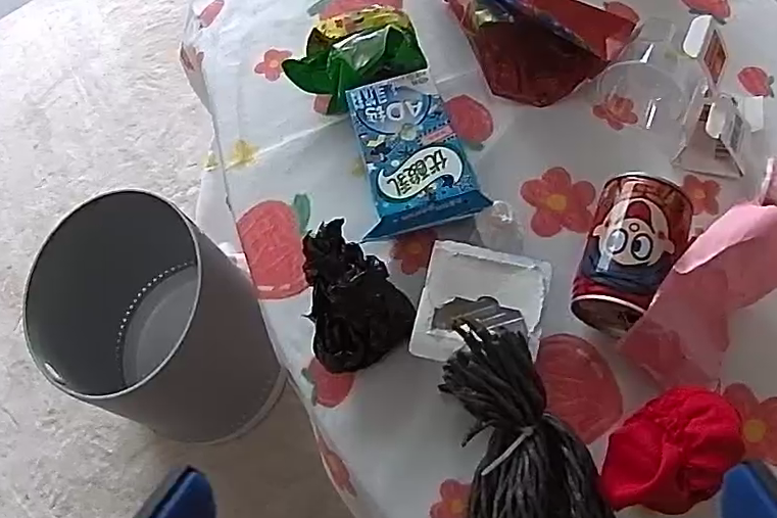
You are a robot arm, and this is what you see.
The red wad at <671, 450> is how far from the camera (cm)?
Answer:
31.6 cm
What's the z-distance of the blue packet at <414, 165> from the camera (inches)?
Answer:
16.0 in
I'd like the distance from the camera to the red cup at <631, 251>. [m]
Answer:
0.362 m
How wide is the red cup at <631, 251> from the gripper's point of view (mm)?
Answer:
54 mm
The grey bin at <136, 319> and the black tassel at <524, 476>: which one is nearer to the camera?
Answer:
the black tassel
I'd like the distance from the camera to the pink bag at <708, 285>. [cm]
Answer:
36.0 cm
